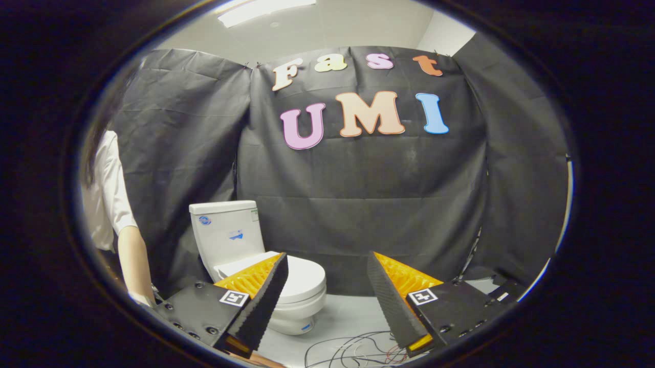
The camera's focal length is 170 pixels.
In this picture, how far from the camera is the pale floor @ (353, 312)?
63.9cm
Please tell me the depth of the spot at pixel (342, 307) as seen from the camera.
70.2cm
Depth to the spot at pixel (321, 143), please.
86.7cm
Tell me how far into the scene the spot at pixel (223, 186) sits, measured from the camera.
87.9cm
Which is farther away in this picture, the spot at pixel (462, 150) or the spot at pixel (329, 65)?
The spot at pixel (329, 65)
